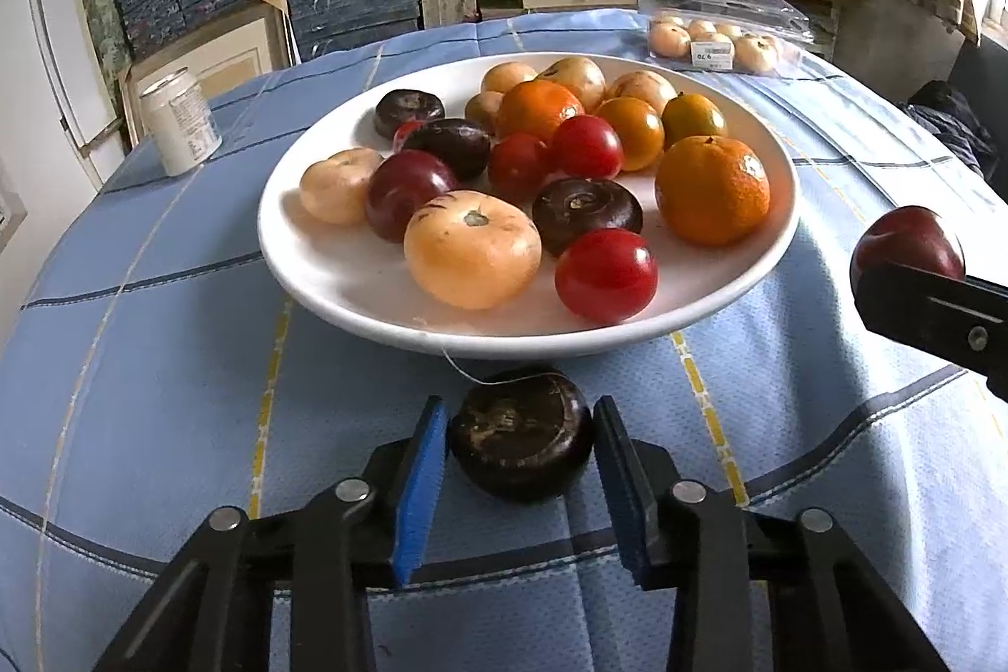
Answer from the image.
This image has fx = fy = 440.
Does a push to the right in the image carry the drink can at (176, 111) toward or away from the dark chestnut-like fruit at (458, 143)?

Toward

If the wrist camera were rolled a half turn about its viewing axis before the shot, which side of the drink can at (176, 111) would the dark chestnut-like fruit at (458, 143) appear on, right or left?

Left

Looking from the bottom of the picture upward, is the dark wrinkled fruit at (521, 436) seen earlier than the dark chestnut-like fruit at (458, 143)?

Yes

